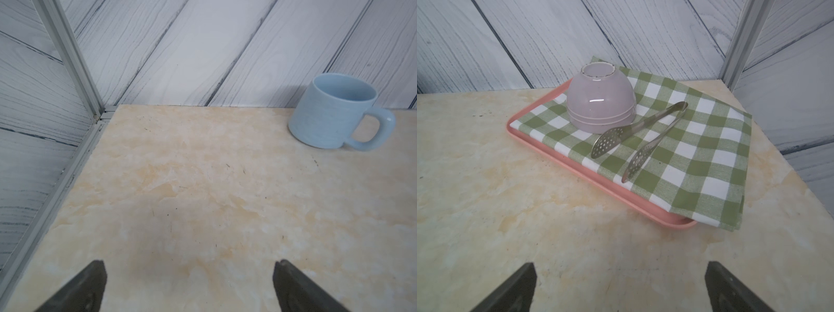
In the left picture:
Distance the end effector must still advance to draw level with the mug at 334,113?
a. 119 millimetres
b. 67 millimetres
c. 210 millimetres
c. 210 millimetres
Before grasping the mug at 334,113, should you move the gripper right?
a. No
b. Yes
b. Yes
